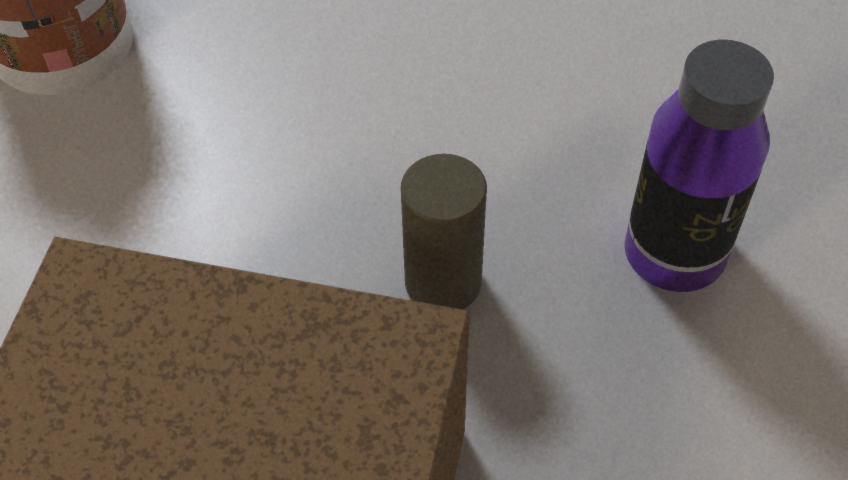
> Okay, how far behind the spot at (300, 458) does the cylinder @ (443, 230) sit in millimeters? No need to be exact.
82
> Between the bottle @ (700, 167) and the spot at (32, 49), which is further from where the shot was taken?
spot at (32, 49)
> Camera distance of the spot at (325, 332) in millimeters? No need to be exact.
356
> What distance is there between the bottle @ (700, 167) and the spot at (32, 49) in millimeters? No need to be exact.
294
> How far away from the viewer does the spot at (425, 342) sit in millimeters? No need to be exact.
354
> is the spot at (47, 346) closer than 730 mm to the camera
(yes/no)
Yes.
